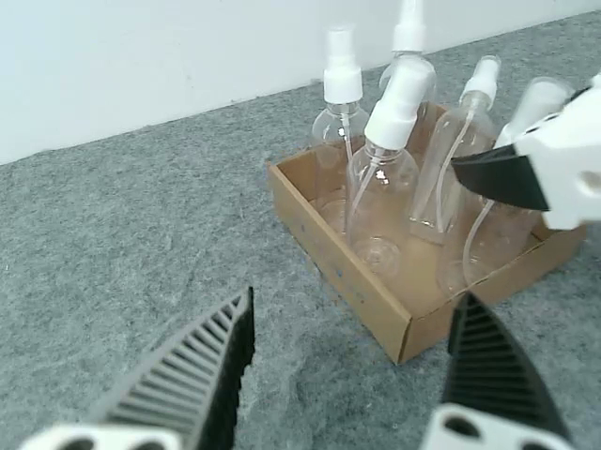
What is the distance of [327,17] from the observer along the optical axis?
1.614ft

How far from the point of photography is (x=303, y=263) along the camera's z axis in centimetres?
31.9

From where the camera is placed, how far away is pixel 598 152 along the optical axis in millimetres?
134

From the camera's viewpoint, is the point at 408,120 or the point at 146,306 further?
the point at 146,306

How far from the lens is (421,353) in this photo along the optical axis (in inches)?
10.21

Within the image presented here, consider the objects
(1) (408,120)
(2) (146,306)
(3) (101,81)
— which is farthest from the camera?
(3) (101,81)

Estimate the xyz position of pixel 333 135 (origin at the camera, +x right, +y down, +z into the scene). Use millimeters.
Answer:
(24, -66, 299)

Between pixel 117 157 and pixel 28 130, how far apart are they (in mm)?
123

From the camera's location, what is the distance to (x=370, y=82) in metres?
0.535

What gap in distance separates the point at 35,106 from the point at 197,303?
31.5 cm

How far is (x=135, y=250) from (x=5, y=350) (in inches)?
4.47

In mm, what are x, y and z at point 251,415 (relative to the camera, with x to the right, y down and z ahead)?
(-28, 110, 250)

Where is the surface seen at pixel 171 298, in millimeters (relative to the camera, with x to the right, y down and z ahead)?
(-97, 53, 321)

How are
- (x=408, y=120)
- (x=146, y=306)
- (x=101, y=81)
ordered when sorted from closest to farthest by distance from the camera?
(x=408, y=120) → (x=146, y=306) → (x=101, y=81)

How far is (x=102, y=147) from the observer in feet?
1.495

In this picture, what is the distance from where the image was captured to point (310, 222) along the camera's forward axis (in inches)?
11.32

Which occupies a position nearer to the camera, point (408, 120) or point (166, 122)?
point (408, 120)

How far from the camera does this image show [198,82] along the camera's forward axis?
1.653 feet

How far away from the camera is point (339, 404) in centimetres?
24.8

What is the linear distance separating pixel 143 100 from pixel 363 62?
0.281 metres

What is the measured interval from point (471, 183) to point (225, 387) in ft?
0.487

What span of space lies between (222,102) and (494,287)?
39.6cm
